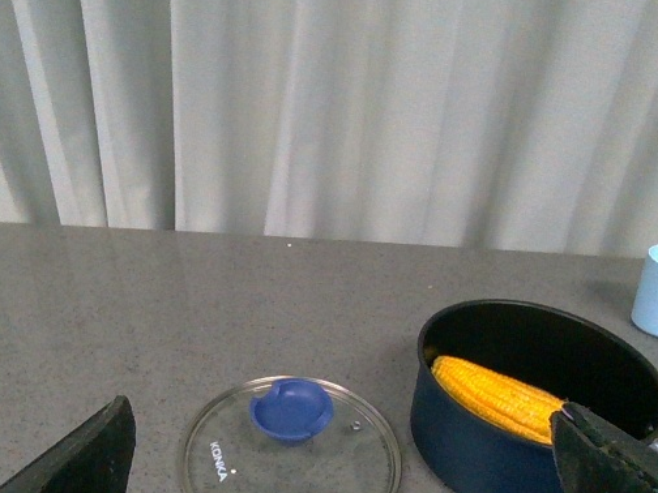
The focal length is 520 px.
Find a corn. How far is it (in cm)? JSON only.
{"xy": [516, 406], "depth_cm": 34.4}
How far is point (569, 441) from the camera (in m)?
0.093
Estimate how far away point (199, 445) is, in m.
0.411
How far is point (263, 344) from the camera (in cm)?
53.1
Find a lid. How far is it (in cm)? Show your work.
Location: (281, 489)
Edges: (179, 465), (400, 465)
Size in pixels = 400 − 179 = 221 px
Actual size ≈ 16.7 cm
Distance = focal length × actual size / size in pixels = 520 × 16.7 / 221 = 39.3 cm
